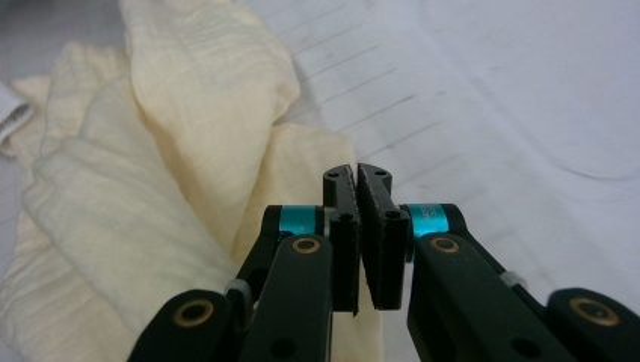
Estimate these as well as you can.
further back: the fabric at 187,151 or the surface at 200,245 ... the fabric at 187,151
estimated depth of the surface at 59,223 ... 10.9 cm
